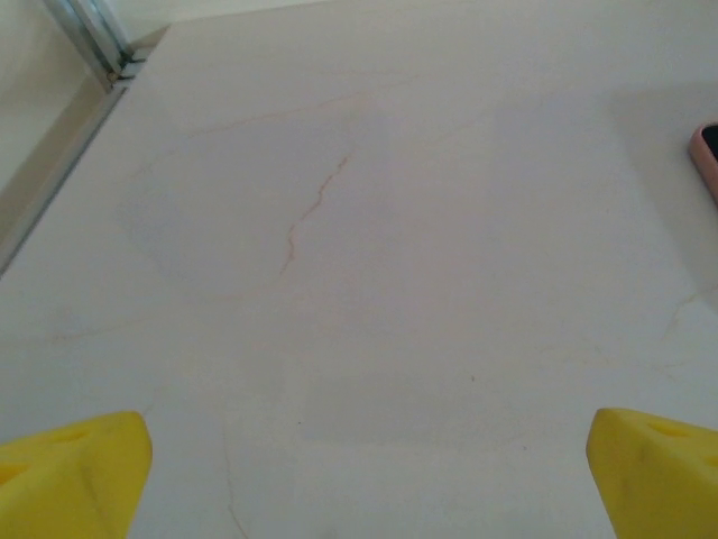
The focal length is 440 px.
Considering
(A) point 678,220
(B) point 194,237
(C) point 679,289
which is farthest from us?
(B) point 194,237

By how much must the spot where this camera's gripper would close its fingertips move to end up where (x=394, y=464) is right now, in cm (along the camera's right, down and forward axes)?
(1.2, 4.1, 7.7)

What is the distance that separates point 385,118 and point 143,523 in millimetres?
259

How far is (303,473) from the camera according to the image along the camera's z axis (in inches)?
6.85

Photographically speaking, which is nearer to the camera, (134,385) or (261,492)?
(261,492)

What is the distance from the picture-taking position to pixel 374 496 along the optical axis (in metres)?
0.17

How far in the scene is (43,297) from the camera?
0.834 ft

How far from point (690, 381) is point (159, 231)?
278mm

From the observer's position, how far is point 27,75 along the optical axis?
37.4cm

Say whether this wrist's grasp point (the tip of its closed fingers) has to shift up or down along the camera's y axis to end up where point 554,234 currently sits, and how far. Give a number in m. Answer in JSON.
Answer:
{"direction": "up", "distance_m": 0.052}

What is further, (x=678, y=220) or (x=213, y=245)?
(x=213, y=245)

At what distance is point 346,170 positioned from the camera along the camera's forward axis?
273 millimetres

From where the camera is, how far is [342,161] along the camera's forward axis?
0.914 feet

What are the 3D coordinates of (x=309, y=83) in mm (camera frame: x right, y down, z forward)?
(-39, -142, 338)

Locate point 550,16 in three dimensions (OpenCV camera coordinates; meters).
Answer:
(0.147, -0.195, 0.337)

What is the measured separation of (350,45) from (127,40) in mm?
259

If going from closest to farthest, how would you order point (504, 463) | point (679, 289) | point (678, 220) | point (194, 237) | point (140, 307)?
point (504, 463)
point (679, 289)
point (678, 220)
point (140, 307)
point (194, 237)

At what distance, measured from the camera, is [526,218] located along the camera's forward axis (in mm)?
229

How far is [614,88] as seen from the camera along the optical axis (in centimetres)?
27.7

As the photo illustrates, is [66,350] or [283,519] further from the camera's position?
[66,350]

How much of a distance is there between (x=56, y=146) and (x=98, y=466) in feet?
1.33

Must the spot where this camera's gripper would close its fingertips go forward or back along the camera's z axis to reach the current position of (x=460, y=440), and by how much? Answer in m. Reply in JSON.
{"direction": "forward", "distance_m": 0.078}

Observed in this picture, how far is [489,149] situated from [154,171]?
0.739 ft

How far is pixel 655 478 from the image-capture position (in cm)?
7.3

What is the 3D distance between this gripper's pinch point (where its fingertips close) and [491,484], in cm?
9.3

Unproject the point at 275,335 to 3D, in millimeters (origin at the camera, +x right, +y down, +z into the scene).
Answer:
(-41, 32, 213)

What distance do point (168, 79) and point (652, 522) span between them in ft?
1.40
